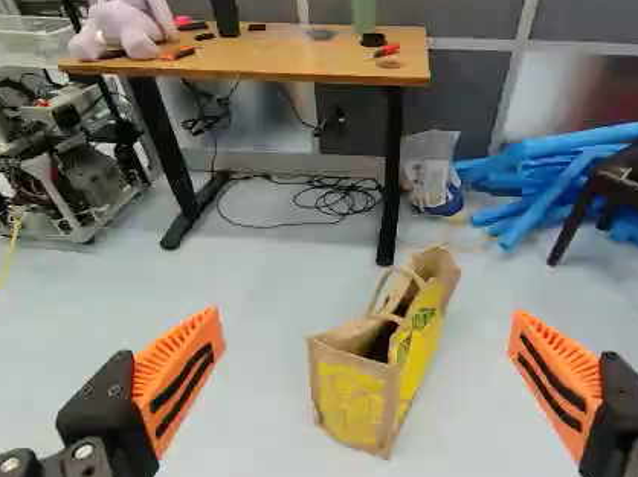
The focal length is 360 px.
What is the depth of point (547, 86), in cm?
149.8
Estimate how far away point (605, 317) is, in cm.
123.3
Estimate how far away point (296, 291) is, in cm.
131.7
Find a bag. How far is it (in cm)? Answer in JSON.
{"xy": [370, 361], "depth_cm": 73.3}
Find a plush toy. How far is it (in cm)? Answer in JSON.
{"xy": [132, 19], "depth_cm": 99.4}
